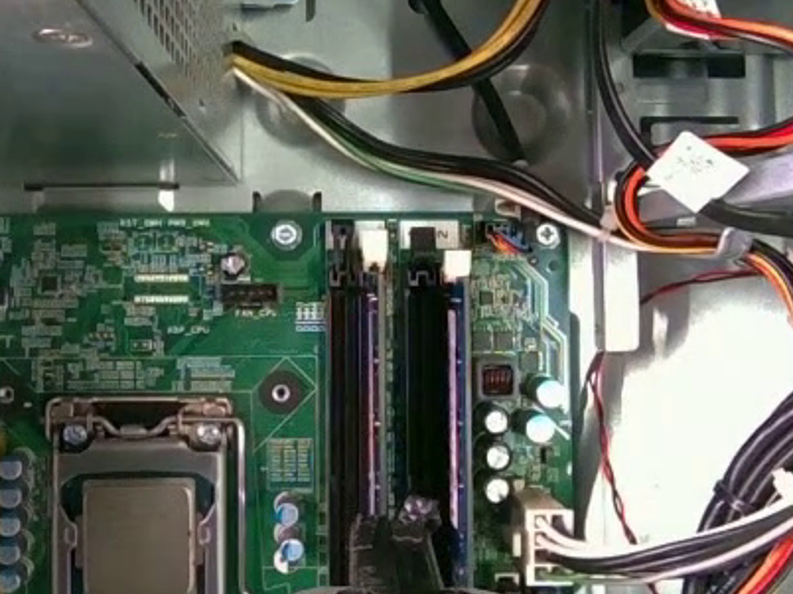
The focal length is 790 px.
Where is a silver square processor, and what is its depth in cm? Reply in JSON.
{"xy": [137, 519], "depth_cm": 20.6}
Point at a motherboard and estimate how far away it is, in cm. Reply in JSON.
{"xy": [14, 441], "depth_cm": 21.2}
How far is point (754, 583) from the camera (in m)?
0.164
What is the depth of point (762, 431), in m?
0.172
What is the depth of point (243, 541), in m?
0.209
